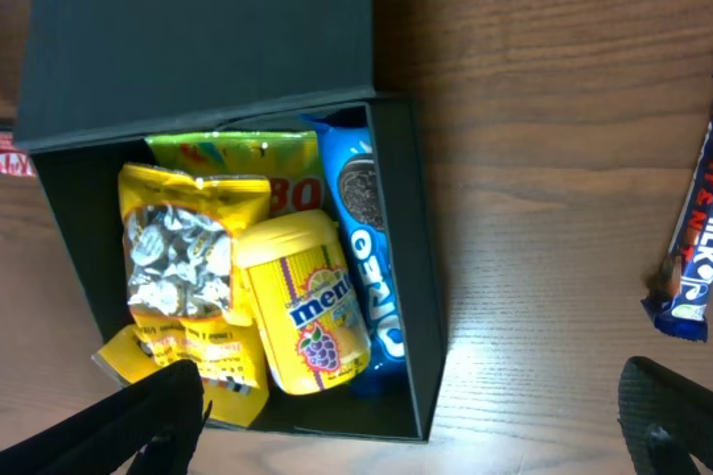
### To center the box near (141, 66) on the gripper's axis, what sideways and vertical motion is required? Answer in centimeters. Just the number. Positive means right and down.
[-13.1, -6.0]

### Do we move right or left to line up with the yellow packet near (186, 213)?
left

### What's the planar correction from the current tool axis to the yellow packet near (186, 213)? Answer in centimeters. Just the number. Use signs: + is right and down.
[-13.2, 2.3]

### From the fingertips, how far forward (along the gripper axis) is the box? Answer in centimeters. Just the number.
15.3

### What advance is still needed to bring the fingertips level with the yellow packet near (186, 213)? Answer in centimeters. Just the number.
16.7

